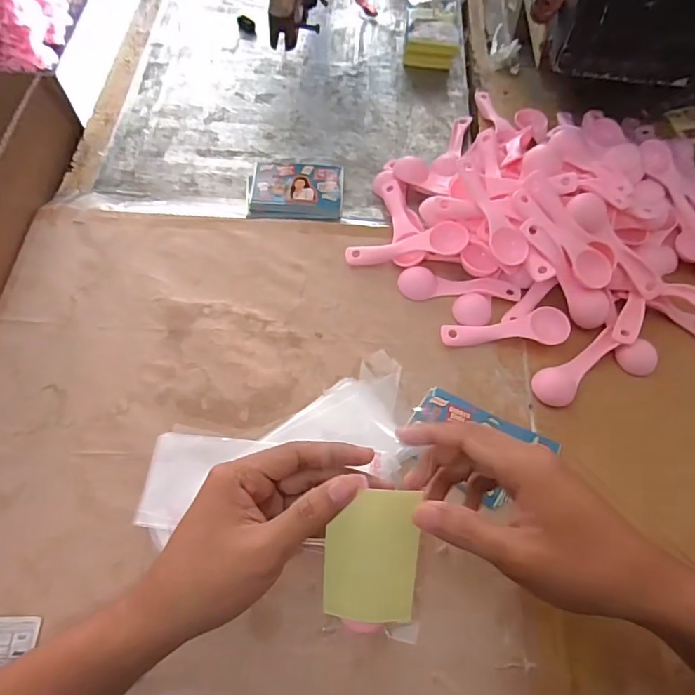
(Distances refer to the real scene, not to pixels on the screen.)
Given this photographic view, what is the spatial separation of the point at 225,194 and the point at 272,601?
15.79 inches

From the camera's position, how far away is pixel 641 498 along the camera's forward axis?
1.161 ft

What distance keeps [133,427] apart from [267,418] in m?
0.11

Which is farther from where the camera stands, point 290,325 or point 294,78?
point 294,78

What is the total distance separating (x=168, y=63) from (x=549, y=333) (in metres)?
0.56

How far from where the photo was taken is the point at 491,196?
45.5 centimetres

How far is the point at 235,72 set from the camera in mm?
635

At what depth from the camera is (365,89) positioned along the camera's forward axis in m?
0.62

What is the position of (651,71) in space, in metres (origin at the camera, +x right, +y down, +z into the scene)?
(0.269, -0.239, 0.441)

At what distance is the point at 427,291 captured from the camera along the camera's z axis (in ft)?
1.47

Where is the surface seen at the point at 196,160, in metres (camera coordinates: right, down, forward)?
(-0.160, -0.195, 0.549)

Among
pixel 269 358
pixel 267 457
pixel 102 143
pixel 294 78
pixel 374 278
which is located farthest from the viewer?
pixel 294 78

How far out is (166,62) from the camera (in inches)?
25.28

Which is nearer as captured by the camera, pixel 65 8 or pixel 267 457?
pixel 267 457

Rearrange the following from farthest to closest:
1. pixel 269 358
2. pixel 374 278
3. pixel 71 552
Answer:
pixel 374 278 > pixel 269 358 > pixel 71 552

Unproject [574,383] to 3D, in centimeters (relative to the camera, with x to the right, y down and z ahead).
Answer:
(19.5, 3.3, 39.5)

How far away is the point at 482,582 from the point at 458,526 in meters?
0.10

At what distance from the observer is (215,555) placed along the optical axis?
24.4cm

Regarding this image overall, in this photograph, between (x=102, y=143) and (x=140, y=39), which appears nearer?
(x=102, y=143)

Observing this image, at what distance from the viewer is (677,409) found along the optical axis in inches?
15.55

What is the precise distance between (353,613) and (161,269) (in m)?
0.35

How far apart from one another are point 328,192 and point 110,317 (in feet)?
0.81

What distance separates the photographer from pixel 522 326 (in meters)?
0.42
